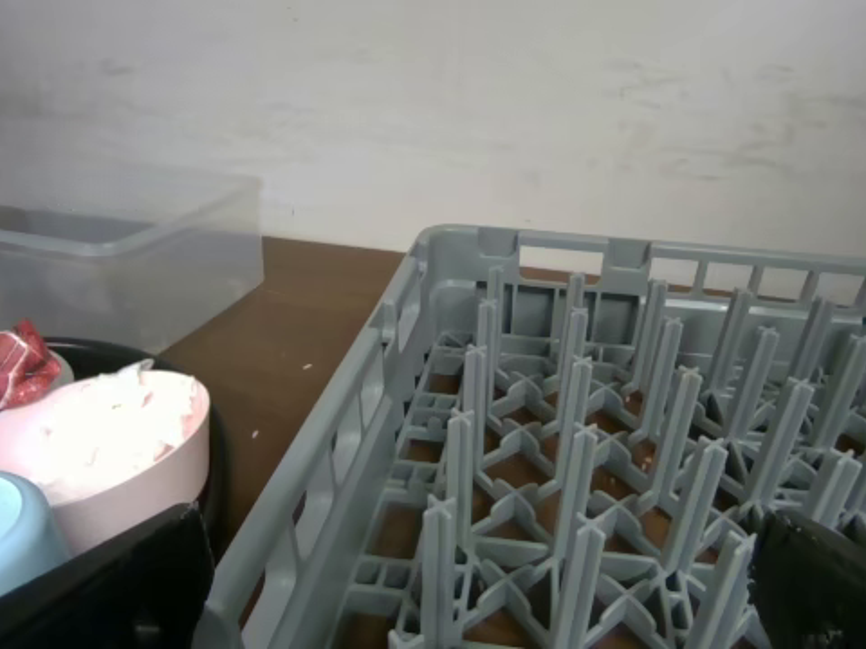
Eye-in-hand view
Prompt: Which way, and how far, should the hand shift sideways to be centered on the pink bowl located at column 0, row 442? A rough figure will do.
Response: left 0.25 m

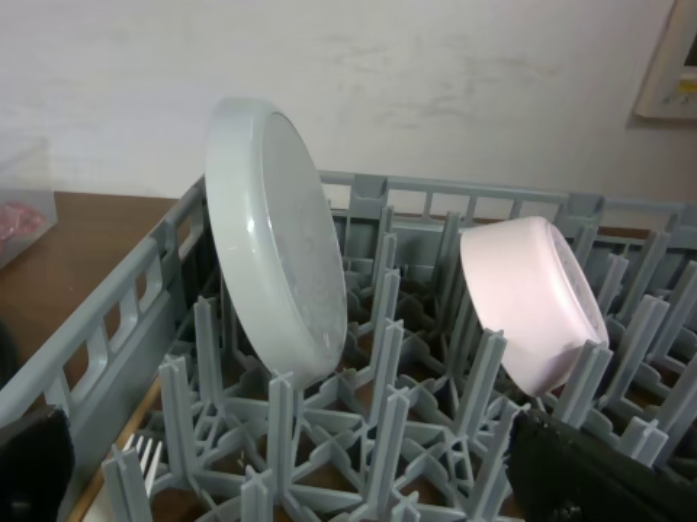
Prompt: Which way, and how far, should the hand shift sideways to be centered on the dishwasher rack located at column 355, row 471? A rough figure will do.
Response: right 0.04 m

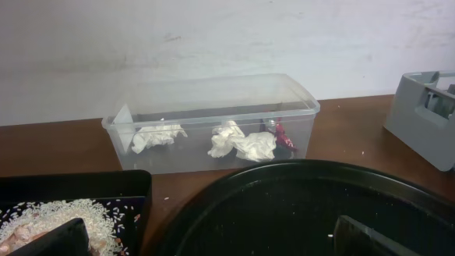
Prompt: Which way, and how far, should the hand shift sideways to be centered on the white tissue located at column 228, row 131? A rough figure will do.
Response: right 0.02 m

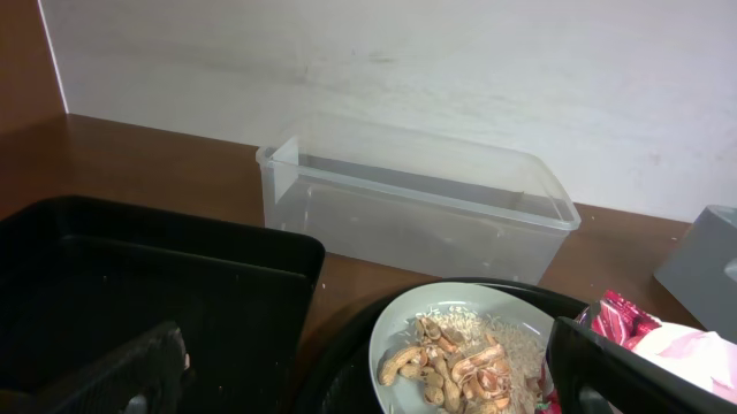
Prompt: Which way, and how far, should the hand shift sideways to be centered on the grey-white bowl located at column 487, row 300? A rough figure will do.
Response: right 0.11 m

